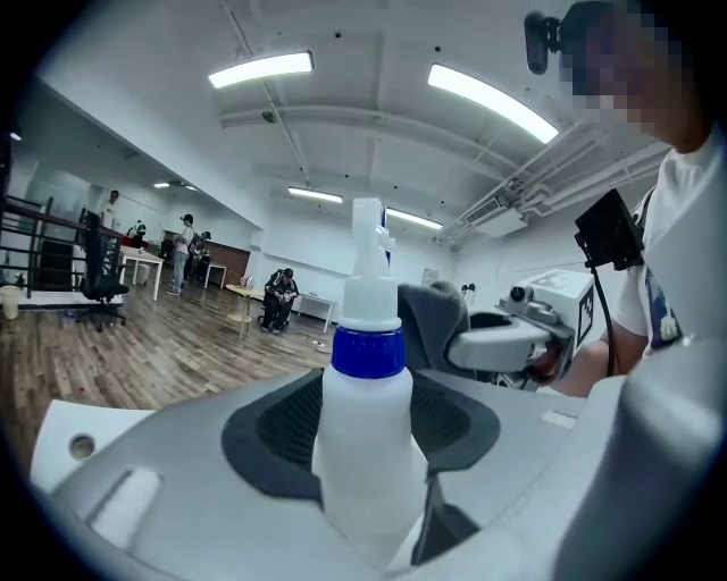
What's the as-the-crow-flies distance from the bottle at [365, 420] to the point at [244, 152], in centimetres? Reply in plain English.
Measured in 3D, the distance from the bottle at [365, 420] to the point at [244, 152] is 466.5 centimetres.

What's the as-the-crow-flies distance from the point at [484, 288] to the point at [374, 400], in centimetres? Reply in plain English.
Measured in 3D, the distance from the point at [484, 288] to the point at [374, 400] is 398.9 centimetres.

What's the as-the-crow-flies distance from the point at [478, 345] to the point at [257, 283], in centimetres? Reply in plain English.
Measured in 3D, the distance from the point at [478, 345] to the point at [257, 283] is 534.6 centimetres.

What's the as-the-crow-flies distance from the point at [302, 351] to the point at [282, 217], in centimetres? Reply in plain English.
Measured in 3D, the distance from the point at [302, 351] to the point at [282, 217] is 384.8 centimetres.

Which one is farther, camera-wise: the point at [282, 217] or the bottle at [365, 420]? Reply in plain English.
Of the point at [282, 217] and the bottle at [365, 420], the one sitting further away is the point at [282, 217].

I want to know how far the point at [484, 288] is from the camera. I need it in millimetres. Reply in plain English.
The range from the camera to the point at [484, 288] is 3142 millimetres.

